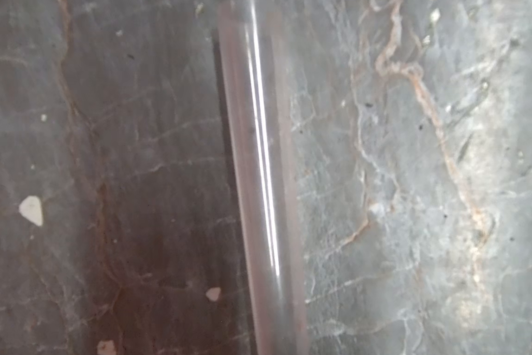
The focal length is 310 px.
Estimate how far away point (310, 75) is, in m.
0.082
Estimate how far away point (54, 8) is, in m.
0.087
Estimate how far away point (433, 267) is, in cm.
8.6
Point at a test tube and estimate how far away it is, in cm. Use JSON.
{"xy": [254, 110], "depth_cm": 8.5}
